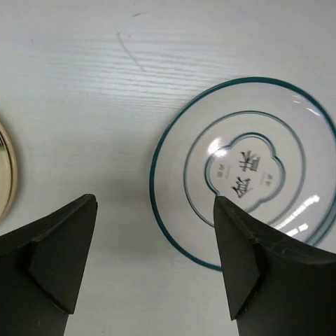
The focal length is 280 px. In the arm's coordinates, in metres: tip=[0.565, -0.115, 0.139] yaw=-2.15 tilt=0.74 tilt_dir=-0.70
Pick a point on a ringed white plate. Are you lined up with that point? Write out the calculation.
Ringed white plate: at (249, 171)
Going straight down, the gripper lands at: (145, 169)
Gap right in the image ≈ 0.103 m
Gap up in the image ≈ -0.003 m
Image right, in the arm's axes = (cos(yaw), sin(yaw)) = (cos(-2.15), sin(-2.15)) = (-0.547, -0.837)
Image up, in the arm's axes = (-sin(yaw), cos(yaw)) = (0.837, -0.547)
Move = gap right * image right + gap up * image up = 0.103 * (-0.547, -0.837) + (-0.003) * (0.837, -0.547) = (-0.059, -0.085) m
New position = tip + move = (0.565, -0.115) + (-0.059, -0.085) = (0.506, -0.200) m
Distance to move = sqrt((-0.059)^2 + (-0.085)^2) = 0.103 m
Lined up (within 0.02 m)? 0.103 >= 0.02, so no
